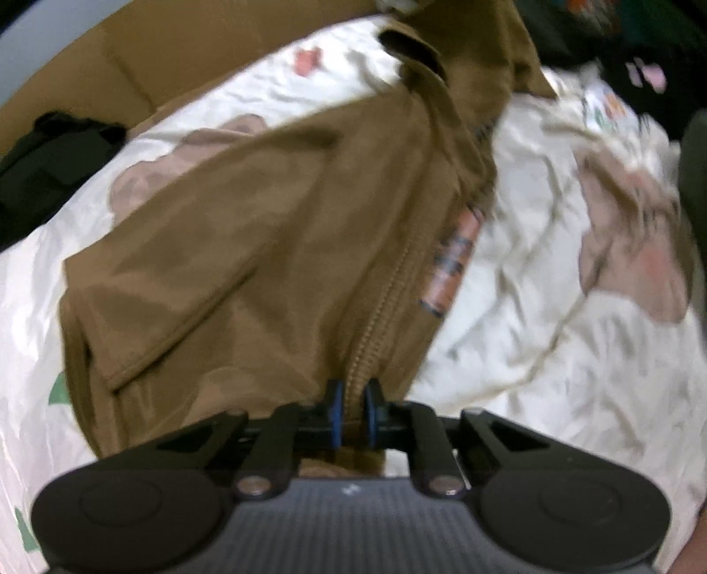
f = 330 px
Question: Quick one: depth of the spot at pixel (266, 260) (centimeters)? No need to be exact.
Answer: 22 centimeters

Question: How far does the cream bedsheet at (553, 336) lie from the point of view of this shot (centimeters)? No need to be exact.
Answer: 19 centimeters

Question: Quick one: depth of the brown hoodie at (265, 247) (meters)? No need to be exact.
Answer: 0.22 meters

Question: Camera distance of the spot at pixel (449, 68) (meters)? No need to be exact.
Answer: 0.24 meters

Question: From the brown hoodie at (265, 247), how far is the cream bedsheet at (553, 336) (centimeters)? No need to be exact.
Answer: 21 centimeters

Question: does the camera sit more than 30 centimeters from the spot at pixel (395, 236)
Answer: No

